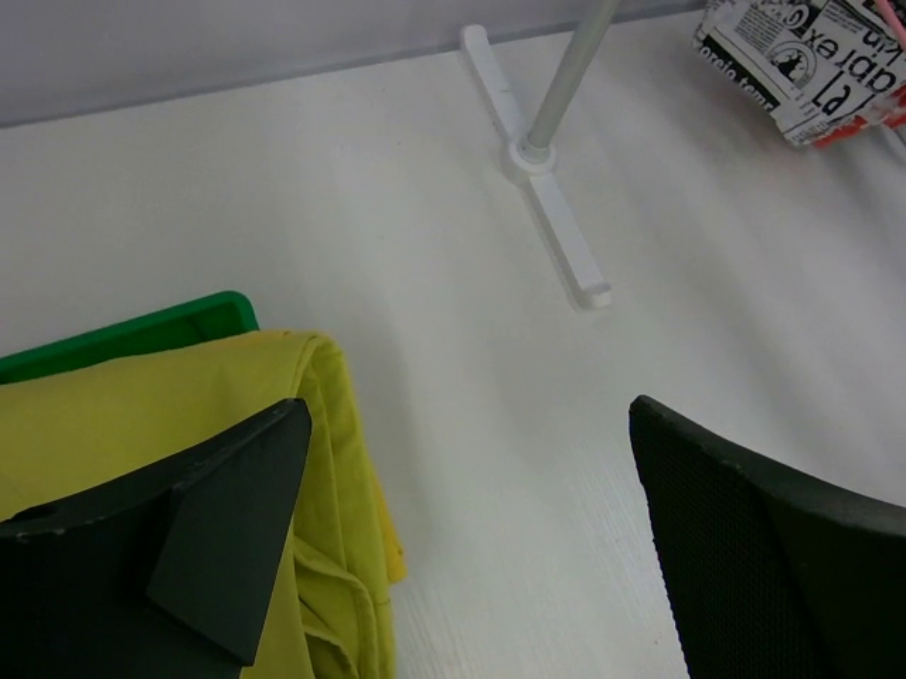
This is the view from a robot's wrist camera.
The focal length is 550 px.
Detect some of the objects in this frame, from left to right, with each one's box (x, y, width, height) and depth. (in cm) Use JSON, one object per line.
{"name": "yellow cloth", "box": [0, 332, 405, 347], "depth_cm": 33.9}
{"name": "green plastic tray", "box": [0, 291, 258, 92], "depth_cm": 46.3}
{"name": "white metal stand", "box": [461, 0, 158, 310], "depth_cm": 58.4}
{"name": "red and white package", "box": [694, 0, 212, 146], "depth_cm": 52.9}

